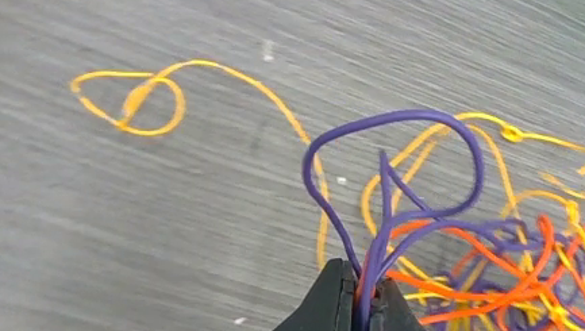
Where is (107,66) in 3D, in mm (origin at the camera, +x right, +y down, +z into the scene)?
(-73, -39, 253)

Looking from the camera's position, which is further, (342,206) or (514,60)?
(514,60)

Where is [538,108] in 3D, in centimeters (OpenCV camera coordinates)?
(12.4, -2.9, 28.4)

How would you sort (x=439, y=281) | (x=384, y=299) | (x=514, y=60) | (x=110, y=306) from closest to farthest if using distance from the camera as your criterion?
(x=384, y=299) < (x=110, y=306) < (x=439, y=281) < (x=514, y=60)

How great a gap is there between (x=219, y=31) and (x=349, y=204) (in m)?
0.095

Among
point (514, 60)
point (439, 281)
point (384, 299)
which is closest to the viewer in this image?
point (384, 299)

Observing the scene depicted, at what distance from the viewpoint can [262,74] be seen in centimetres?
26.4

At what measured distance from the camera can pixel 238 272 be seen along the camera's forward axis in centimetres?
23.0

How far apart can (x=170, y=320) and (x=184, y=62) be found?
0.108 m

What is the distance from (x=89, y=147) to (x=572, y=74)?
0.236 meters

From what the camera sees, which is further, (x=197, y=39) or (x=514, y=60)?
(x=514, y=60)

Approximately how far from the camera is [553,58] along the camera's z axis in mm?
298

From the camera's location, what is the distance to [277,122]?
256 millimetres

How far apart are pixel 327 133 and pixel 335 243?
48 millimetres

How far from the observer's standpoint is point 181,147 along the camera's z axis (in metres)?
0.245

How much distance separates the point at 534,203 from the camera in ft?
0.864

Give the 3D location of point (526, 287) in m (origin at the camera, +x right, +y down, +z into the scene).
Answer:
(0.100, 0.052, 0.234)

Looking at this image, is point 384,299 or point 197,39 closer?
point 384,299

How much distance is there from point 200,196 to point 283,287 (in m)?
0.049

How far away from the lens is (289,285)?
23.1 centimetres

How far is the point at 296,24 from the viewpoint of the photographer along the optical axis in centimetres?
27.6

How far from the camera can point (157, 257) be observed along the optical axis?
0.227 metres

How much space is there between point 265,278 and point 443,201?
0.087 m
